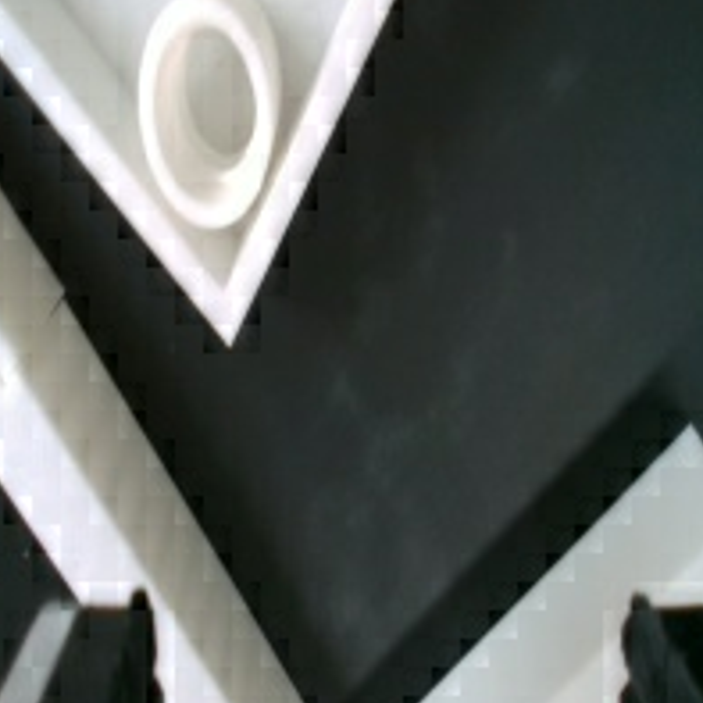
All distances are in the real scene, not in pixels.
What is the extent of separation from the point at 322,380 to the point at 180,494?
0.055 meters

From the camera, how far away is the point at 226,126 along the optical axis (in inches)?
6.39

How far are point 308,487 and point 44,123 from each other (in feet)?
0.342

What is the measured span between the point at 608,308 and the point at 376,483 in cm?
8.3

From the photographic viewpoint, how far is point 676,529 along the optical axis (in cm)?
18.1

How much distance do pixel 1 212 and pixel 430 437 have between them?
140 millimetres

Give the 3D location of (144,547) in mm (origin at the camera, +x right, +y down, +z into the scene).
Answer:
(-63, 34, 173)

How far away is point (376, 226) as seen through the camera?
177 mm

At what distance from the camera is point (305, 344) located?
0.186 meters

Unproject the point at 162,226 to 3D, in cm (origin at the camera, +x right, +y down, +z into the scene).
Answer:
(-4.8, -1.8, 14.4)

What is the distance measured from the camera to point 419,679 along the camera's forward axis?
0.217 meters

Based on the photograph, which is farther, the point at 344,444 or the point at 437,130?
the point at 344,444

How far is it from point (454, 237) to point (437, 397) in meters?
0.032

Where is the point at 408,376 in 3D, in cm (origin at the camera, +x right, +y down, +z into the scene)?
(1.9, 0.5, 18.9)

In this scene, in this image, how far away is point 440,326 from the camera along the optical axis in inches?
7.28

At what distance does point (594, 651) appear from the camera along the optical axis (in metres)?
0.183

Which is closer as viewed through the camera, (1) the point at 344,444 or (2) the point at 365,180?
(2) the point at 365,180

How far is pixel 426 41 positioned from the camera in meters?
0.164

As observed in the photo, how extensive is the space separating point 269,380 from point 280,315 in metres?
0.014

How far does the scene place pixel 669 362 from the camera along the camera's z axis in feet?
0.618
